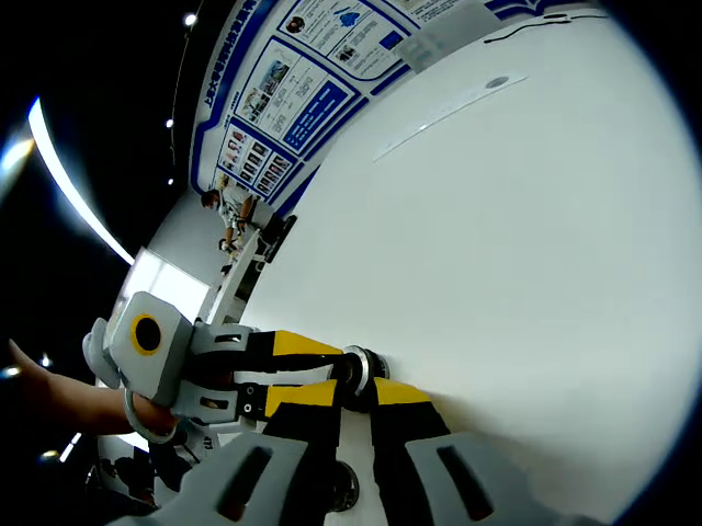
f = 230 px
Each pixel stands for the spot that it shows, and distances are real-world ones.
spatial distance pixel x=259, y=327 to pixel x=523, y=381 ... 41.3cm
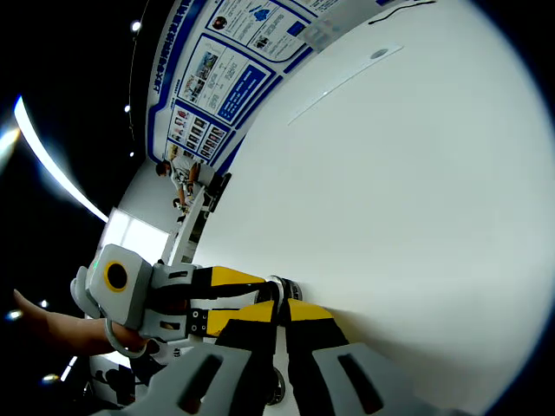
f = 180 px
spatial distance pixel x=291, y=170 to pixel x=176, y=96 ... 298.2cm
